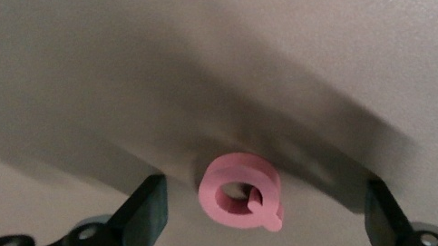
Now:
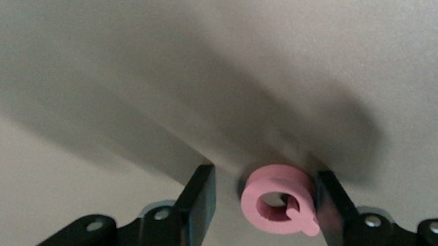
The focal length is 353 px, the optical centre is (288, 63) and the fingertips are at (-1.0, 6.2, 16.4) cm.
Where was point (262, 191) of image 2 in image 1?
[222, 181]
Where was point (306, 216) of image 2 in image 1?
[269, 210]
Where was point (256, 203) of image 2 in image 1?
[215, 194]
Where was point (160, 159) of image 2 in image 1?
[103, 171]
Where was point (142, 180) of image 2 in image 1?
[82, 191]
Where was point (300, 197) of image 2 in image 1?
[264, 189]
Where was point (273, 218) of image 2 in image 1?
[233, 211]
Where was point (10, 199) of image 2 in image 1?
out of view
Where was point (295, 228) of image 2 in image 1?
[256, 222]
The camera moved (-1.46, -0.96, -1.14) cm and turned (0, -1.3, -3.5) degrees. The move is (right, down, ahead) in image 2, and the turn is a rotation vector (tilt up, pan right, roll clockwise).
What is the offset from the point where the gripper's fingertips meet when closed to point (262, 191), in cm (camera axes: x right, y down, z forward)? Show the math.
In image 1: (222, 181)
Lens distortion: small
With the camera's turn undone = (222, 181) rotated by (0, 1.3, 3.5) degrees = (223, 177)
Parallax in x = 223 − 262 = -39 px
Pixels from centre = 223 − 288 = -65 px
Depth = (focal length × move right − pixels from centre × move ahead) ÷ parallax = (353 × (-1.46) − (-65) × (-1.14)) ÷ (-39) = (-515.38 − 74.1) ÷ (-39) = -589.48 ÷ (-39) = 15.1 cm
Right of the camera = (x − centre x) × depth ÷ focal length = (262 − 288) × 15.1 ÷ 353 = -1.1 cm
Down from the camera = (y − centre y) × depth ÷ focal length = (191 − 63) × 15.1 ÷ 353 = 5.5 cm
Offset = (right, down, depth) − fingertips = (-1.1, 5.5, 15.1) − (-1.0, 6.2, 16.4) = (-0.1, -0.7, -1.3) cm
Between the fingers? yes
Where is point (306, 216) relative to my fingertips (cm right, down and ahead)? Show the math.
In image 1: (269, 210)
Lens distortion: small
With the camera's turn undone = (269, 210) rotated by (0, 1.3, 3.5) degrees = (268, 209)
Parallax in x = 268 − 306 = -38 px
Pixels from centre = 268 − 288 = -20 px
Depth = (focal length × move right − pixels from centre × move ahead) ÷ parallax = (353 × (-1.46) − (-20) × (-1.14)) ÷ (-38) = (-515.38 − 22.8) ÷ (-38) = -538.18 ÷ (-38) = 14.2 cm
Right of the camera = (x − centre x) × depth ÷ focal length = (306 − 288) × 14.2 ÷ 353 = 0.7 cm
Down from the camera = (y − centre y) × depth ÷ focal length = (216 − 63) × 14.2 ÷ 353 = 6.2 cm
Offset = (right, down, depth) − fingertips = (0.7, 6.2, 14.2) − (-1.0, 6.2, 16.4) = (1.7, 0.0, -2.2) cm
Between the fingers? yes
